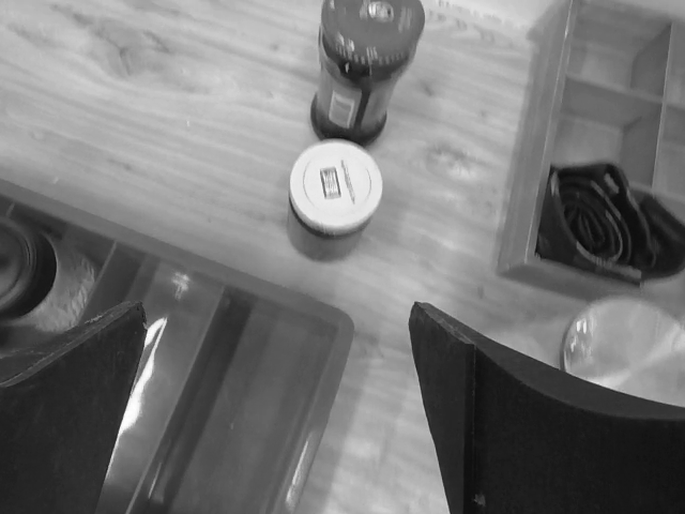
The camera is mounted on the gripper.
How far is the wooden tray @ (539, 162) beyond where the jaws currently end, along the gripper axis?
roughly 21 cm
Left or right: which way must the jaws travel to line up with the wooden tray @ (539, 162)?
right
